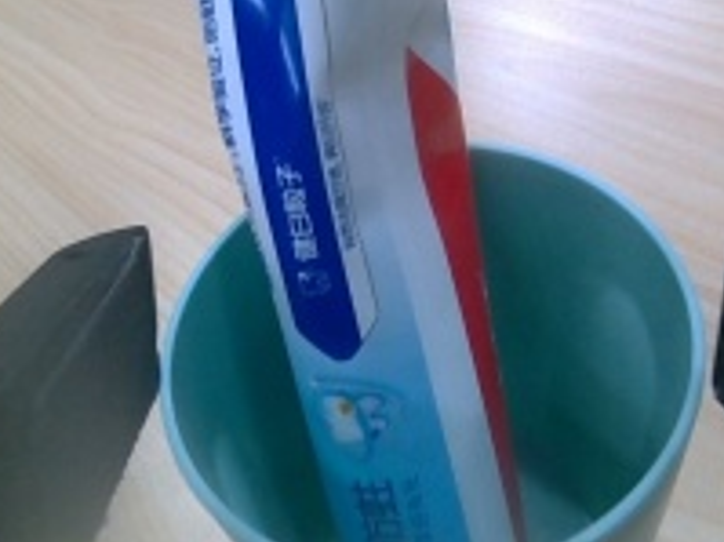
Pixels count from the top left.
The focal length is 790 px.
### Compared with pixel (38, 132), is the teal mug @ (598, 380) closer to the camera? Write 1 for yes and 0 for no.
1

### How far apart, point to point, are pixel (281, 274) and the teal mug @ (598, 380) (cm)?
7.6

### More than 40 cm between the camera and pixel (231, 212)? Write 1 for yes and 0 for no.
0

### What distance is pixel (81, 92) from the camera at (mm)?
384

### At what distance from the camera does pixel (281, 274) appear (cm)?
12.8

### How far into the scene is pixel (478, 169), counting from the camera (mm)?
156

